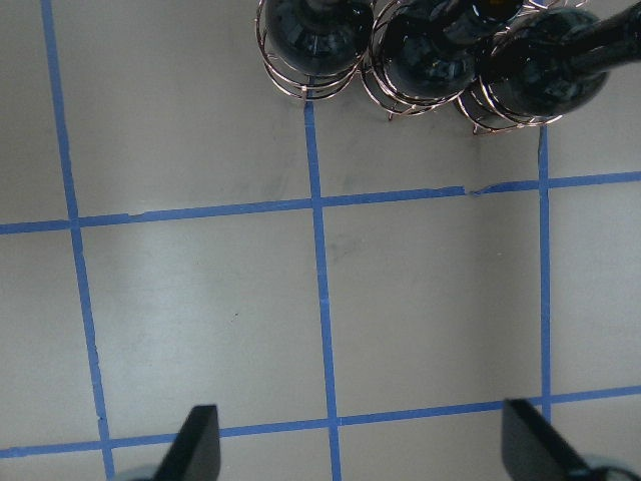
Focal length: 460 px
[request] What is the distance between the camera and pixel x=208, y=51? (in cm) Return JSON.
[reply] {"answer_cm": 44.6}
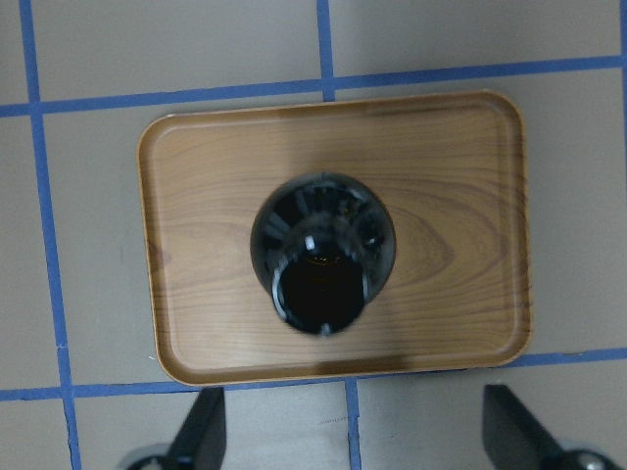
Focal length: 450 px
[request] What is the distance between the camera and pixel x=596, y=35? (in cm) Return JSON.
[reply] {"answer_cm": 36.3}
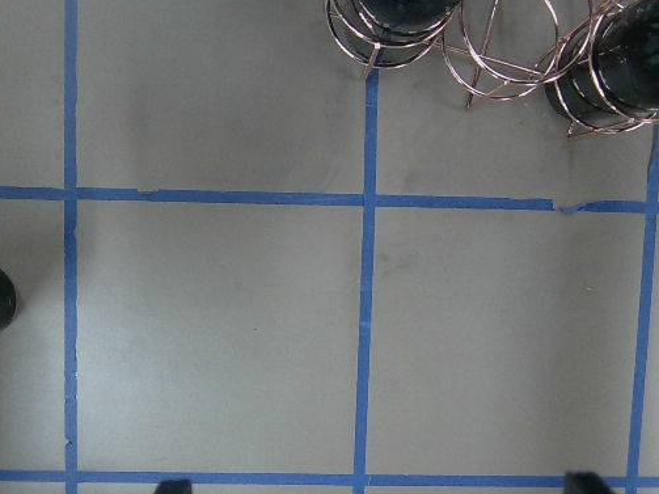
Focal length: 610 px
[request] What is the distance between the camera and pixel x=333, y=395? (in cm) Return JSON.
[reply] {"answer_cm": 50.9}
